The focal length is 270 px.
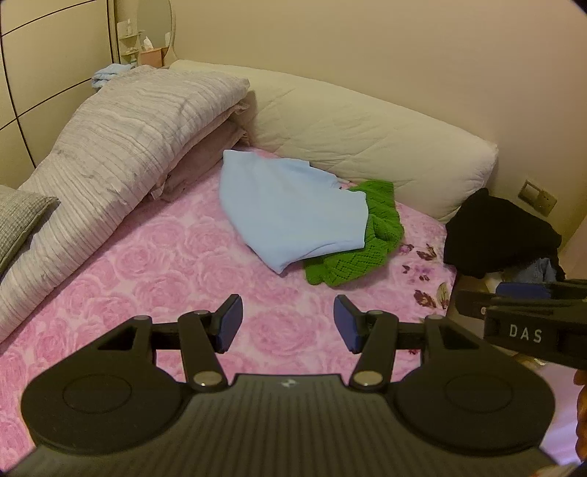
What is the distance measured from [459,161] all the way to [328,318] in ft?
2.032

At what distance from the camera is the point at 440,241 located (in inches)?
28.32

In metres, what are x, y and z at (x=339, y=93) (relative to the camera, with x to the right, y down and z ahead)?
(0.171, -0.504, 0.835)

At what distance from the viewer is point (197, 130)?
75.7cm

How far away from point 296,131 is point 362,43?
1.380 ft

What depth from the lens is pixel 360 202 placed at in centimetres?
67.5

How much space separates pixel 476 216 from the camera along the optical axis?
26.13 inches

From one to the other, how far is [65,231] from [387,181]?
0.966 metres

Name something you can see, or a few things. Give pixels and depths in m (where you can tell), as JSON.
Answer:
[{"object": "grey checked cushion", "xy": [18, 219]}, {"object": "long grey ribbed folded quilt", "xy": [121, 146], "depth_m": 0.649}]

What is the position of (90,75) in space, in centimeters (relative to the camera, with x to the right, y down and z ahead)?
(-149.2, -121.0, 131.6)

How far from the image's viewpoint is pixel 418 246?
703 millimetres

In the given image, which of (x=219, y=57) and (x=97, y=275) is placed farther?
(x=219, y=57)

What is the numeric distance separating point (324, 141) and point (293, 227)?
379 millimetres

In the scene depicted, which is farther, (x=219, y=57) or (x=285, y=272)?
(x=219, y=57)

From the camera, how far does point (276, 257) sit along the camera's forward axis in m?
0.622

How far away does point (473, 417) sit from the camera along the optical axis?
0.128 feet

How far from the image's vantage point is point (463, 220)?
68.2 cm

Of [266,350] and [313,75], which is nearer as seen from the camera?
[266,350]
